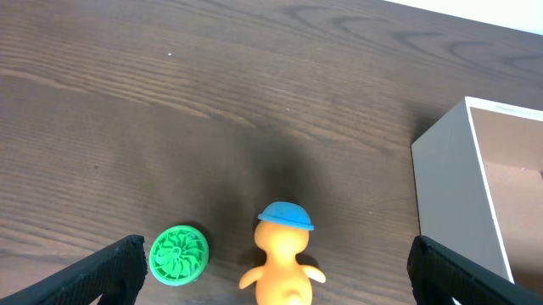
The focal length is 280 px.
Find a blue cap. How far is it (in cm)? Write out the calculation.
Position in the image: (283, 213)
Opposite edges: (266, 209), (309, 219)
Span in the image = √((309 - 266)² + (219 - 209)²) = 44 px
Real span ≈ 4.3 cm
Depth = focal length · real span / span in the image = 280 · 4.3 / 44 = 27.4 cm
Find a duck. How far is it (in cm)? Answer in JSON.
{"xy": [282, 278], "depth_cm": 23.1}
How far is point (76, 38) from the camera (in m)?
0.39
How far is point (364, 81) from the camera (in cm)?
41.3
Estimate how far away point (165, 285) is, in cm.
25.6
